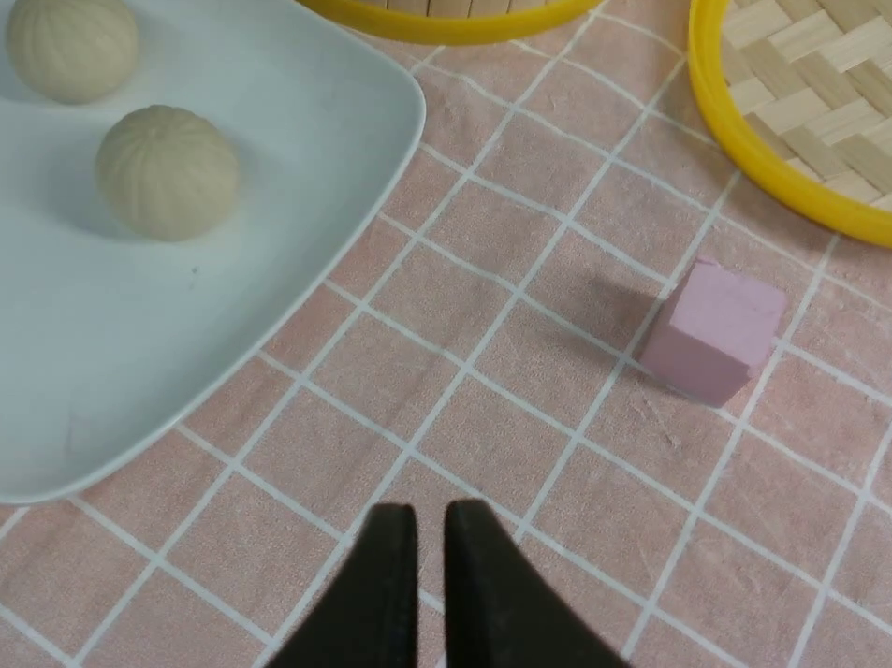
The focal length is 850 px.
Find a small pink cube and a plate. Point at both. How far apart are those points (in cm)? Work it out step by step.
Small pink cube: at (709, 343), depth ~ 29.6 cm
Plate: at (14, 337), depth ~ 31.7 cm
Gap in the image plane ~ 25.1 cm
Depth gap = 31.7 - 29.6 = 2.1 cm
Distance = sqrt(gap in the image plane**2 + depth gap**2) = sqrt(25.1**2 + 2.1**2) = 25.2 cm
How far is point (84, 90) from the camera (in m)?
0.348
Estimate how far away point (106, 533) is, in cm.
28.8
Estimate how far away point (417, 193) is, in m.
0.363
